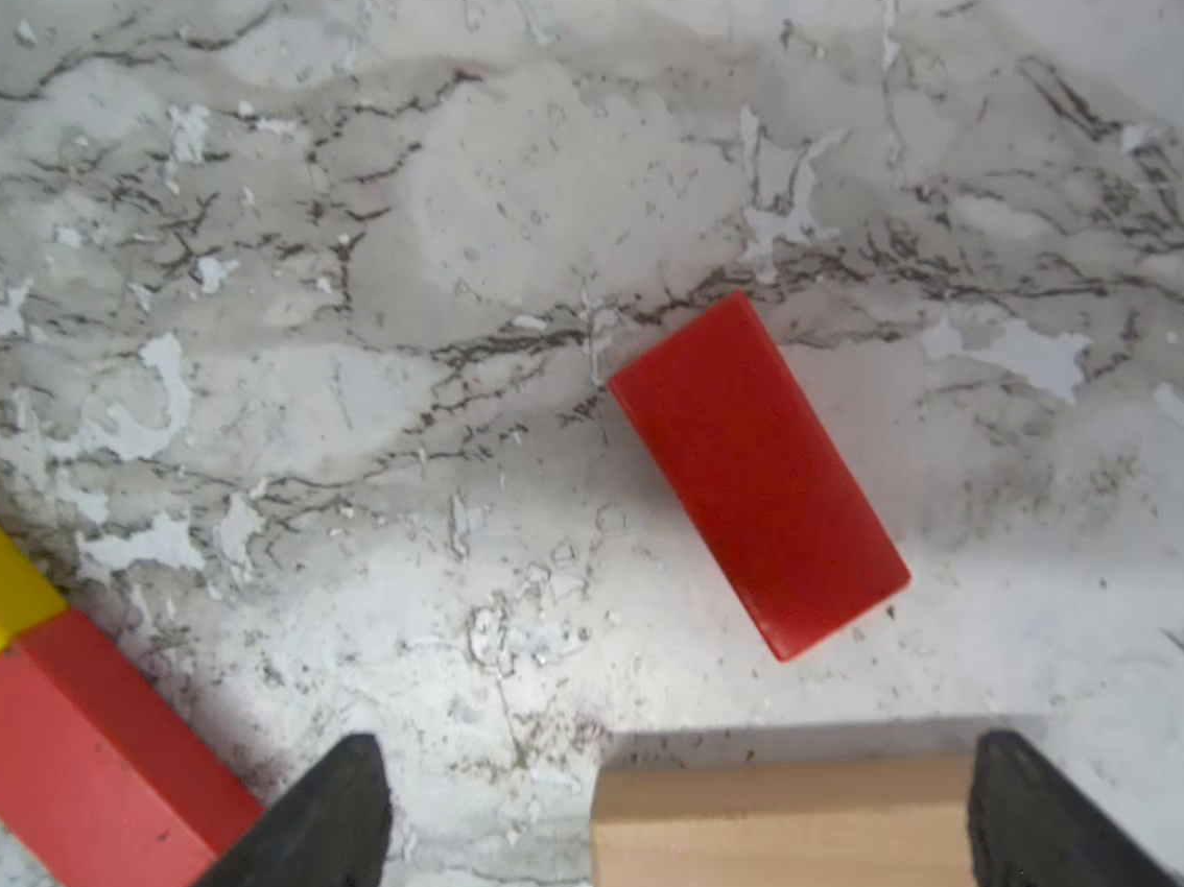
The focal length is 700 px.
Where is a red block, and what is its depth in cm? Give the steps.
Location: (714, 404)
Edges: (672, 334), (849, 621)
Size in pixels = √((849 - 672)² + (621 - 334)²) = 337 px
True size ≈ 6.0 cm
Distance = focal length × true size / size in pixels = 700 × 6.0 / 337 = 12.5 cm
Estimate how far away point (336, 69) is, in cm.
13.7
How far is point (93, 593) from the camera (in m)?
0.149
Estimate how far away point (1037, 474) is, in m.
0.142
